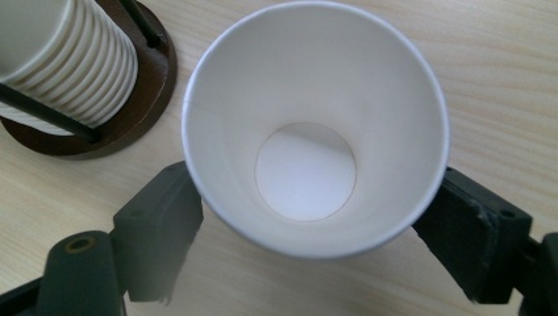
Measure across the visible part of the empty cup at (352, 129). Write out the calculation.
Real size ≈ 6.4 cm
Opposite edges: (182, 129), (448, 129)
Apparent size = 448 - 182 = 266 px
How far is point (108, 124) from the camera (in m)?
0.156
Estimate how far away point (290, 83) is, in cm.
12.2
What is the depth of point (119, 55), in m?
0.145
